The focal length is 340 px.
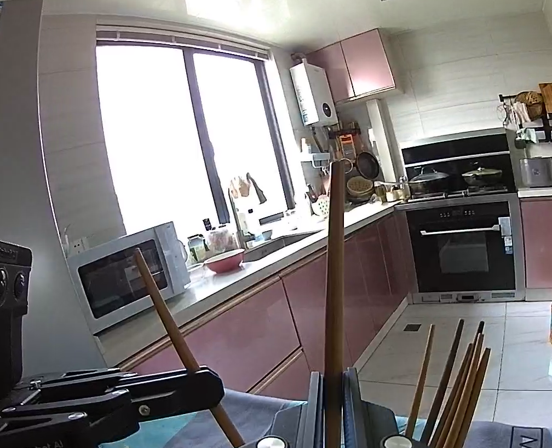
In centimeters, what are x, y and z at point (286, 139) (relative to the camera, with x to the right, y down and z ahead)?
(5.9, -62.2, 242.5)

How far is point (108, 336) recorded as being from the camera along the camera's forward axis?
832 mm

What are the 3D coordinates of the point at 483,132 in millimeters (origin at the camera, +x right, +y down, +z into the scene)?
(1453, -753, 2065)

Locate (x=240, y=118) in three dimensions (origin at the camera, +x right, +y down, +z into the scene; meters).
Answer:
(-0.253, -0.720, 2.210)

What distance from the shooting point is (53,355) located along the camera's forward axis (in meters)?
0.541

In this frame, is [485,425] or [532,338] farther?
[532,338]

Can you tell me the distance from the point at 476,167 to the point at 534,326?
1.176 metres

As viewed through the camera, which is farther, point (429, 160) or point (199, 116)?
point (429, 160)

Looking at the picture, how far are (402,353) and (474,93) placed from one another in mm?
2003

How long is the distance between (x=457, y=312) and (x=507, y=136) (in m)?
1.366

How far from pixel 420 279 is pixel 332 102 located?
1.542 metres

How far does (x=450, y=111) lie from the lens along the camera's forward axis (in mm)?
2275

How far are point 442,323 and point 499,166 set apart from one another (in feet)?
3.937

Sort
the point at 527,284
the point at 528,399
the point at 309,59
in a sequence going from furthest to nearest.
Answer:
the point at 309,59
the point at 527,284
the point at 528,399

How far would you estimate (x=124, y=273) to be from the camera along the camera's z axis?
3.122 feet

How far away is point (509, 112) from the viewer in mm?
1962

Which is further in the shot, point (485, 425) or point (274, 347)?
point (274, 347)

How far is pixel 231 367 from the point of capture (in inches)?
38.36

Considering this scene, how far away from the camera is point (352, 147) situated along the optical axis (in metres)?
2.697

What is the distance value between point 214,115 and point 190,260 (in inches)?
38.36

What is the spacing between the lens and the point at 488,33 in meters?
1.930

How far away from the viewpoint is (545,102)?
5.733ft

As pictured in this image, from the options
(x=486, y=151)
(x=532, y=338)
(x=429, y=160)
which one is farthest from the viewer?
(x=429, y=160)
